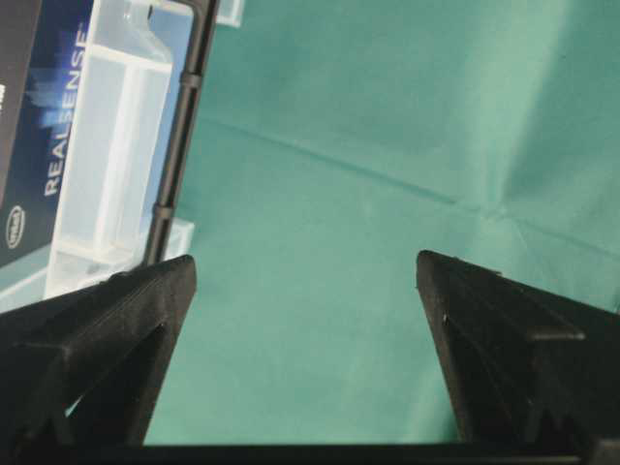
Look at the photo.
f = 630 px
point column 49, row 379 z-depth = 8.9 cm
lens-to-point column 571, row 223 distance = 36.2 cm
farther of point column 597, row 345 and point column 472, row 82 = Point column 472, row 82
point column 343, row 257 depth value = 38.3 cm
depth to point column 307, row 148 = 37.0 cm
